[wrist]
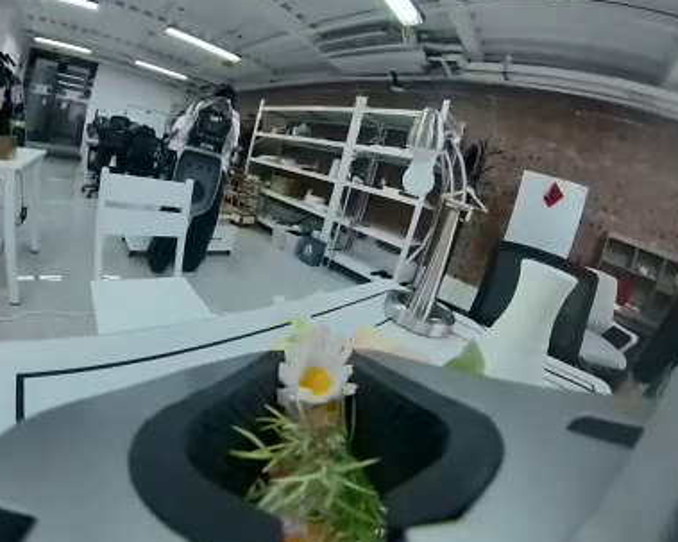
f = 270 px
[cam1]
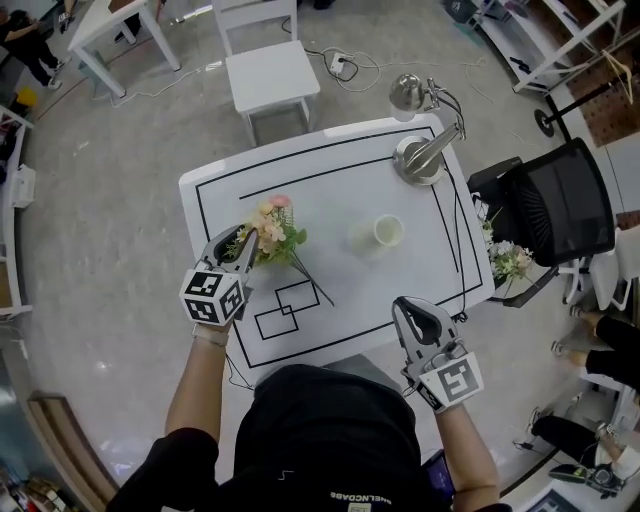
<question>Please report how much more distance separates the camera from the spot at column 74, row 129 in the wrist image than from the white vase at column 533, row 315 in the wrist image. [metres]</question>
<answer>3.00</answer>
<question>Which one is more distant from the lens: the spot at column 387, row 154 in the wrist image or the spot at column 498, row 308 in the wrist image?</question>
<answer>spot at column 387, row 154 in the wrist image</answer>
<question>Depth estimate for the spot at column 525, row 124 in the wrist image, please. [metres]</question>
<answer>2.27</answer>
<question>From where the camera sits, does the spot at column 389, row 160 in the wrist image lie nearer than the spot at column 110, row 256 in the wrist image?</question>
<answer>No.</answer>
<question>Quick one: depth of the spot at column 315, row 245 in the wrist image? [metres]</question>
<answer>3.02</answer>
